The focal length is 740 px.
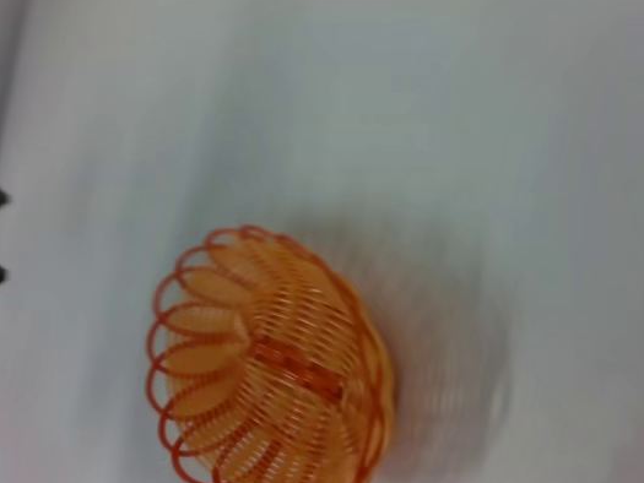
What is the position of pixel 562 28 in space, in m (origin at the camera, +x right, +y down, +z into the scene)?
(0.105, -0.093, 0.329)

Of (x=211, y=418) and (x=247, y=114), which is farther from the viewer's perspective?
(x=247, y=114)

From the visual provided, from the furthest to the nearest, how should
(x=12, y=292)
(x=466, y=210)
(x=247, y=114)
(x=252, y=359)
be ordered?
(x=12, y=292), (x=247, y=114), (x=252, y=359), (x=466, y=210)

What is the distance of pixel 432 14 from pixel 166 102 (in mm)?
261

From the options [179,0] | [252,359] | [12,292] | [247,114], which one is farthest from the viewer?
[12,292]

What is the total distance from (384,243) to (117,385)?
277 mm

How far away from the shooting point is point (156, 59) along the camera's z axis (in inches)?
23.68

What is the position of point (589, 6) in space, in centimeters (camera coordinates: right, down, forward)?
(11.4, -10.0, 32.2)

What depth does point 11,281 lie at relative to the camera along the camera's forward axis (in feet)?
2.43

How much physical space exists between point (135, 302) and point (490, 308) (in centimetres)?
31.4

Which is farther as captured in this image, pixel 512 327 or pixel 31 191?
pixel 31 191

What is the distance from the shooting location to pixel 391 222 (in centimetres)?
38.3

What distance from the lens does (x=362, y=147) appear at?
1.341ft

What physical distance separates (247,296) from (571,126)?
19.8 centimetres

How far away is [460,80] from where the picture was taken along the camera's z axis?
36.6 cm

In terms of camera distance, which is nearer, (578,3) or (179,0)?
(578,3)

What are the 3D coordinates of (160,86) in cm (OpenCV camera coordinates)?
(-12.8, -12.2, 59.0)

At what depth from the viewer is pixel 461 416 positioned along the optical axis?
33.3 cm

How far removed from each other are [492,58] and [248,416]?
0.22m

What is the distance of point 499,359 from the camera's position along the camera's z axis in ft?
1.06

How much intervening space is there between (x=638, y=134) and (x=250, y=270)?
0.21 m

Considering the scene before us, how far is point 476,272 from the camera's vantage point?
0.34 metres

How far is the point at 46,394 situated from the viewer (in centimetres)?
64.3
